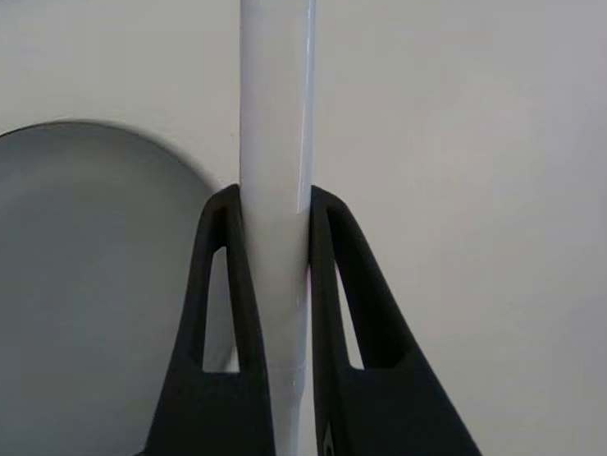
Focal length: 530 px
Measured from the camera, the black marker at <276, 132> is 10.9 cm away.
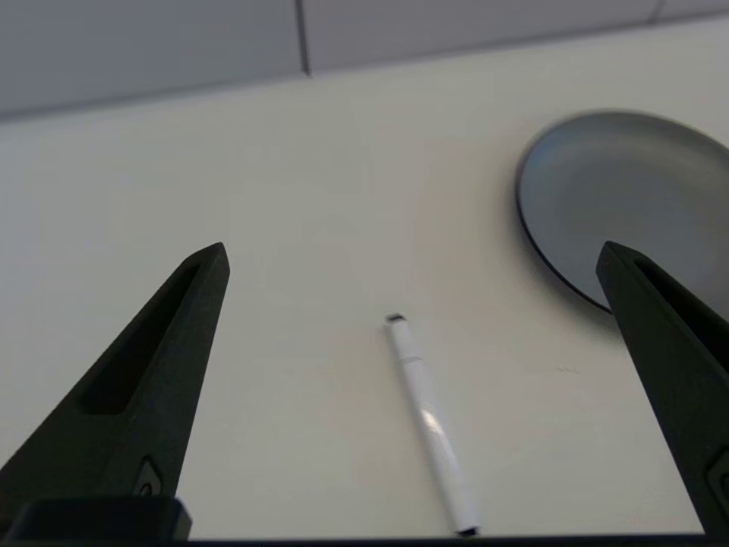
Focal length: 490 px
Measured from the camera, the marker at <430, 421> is 33.7 cm away.
